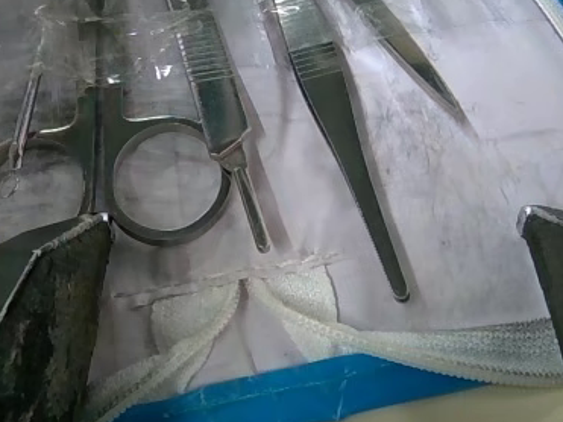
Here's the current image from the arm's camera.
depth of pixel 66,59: 0.125 m
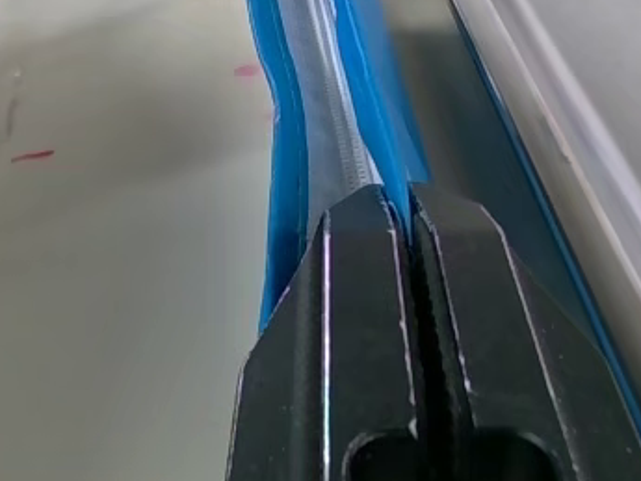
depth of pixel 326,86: 0.127 m
